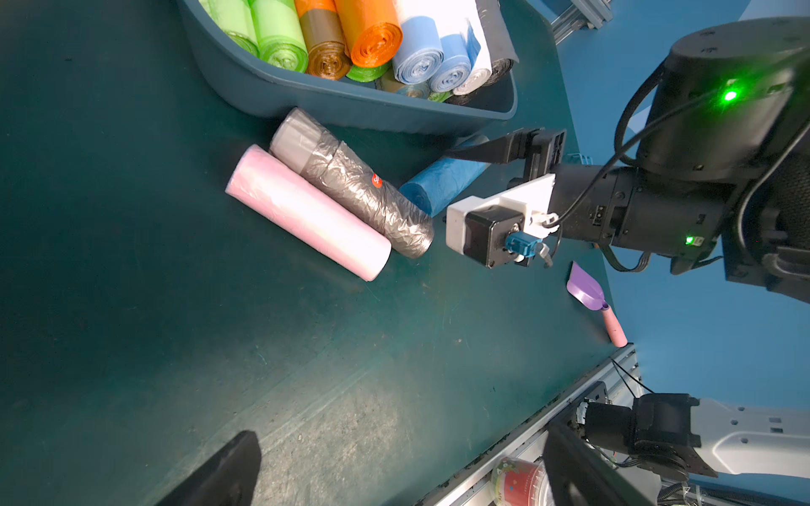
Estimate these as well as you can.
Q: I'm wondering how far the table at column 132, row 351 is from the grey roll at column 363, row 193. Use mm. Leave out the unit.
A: 180
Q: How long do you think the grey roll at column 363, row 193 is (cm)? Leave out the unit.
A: 15.2
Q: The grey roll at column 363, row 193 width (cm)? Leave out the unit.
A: 3.9
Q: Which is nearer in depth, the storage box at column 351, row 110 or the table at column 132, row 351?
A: table
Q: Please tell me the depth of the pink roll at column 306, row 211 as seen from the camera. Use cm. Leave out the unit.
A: 20.9
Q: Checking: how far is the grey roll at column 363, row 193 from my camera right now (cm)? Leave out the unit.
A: 23.4
